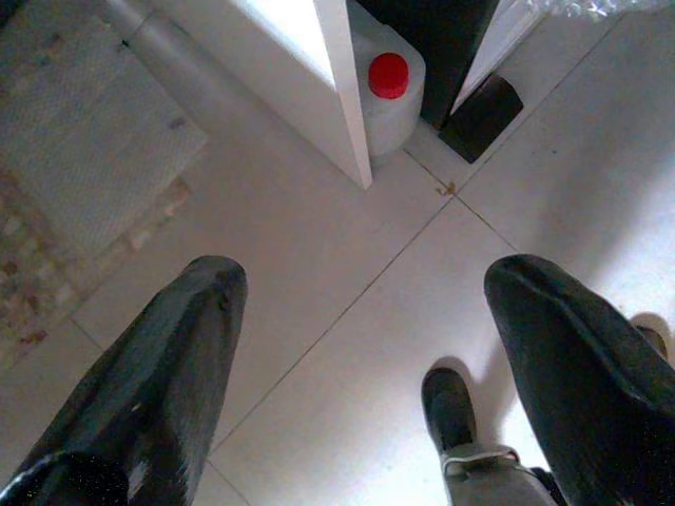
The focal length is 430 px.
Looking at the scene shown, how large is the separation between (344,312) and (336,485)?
262 mm

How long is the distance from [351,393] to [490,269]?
1.954ft

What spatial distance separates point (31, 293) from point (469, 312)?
737mm

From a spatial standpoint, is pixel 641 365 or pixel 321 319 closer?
pixel 641 365

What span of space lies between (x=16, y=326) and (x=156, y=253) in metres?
0.285

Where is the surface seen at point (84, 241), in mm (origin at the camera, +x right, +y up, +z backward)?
(-435, 13, -734)

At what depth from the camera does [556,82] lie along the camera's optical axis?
65.4 centimetres

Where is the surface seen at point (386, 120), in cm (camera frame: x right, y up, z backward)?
(5.5, 14.7, -48.8)

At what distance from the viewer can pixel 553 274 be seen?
83mm

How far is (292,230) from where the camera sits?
0.689 m

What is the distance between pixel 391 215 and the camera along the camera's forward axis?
0.671 meters

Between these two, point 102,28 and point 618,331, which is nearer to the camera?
point 618,331

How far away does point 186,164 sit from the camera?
2.357ft

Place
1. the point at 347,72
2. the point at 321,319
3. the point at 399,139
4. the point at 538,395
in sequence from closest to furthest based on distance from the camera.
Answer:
1. the point at 538,395
2. the point at 347,72
3. the point at 399,139
4. the point at 321,319

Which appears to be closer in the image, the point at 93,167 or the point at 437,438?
the point at 437,438

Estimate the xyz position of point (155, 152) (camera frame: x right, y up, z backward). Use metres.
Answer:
(-0.310, 0.165, -0.727)

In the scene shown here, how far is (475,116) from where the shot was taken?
63.2 cm

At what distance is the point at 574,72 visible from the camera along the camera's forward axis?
0.652 metres

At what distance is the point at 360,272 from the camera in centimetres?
67.0

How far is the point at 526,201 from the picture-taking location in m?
0.647

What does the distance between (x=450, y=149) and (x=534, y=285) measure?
0.618 metres

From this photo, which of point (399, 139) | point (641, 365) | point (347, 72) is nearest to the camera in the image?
point (641, 365)

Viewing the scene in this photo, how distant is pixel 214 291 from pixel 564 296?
63 millimetres
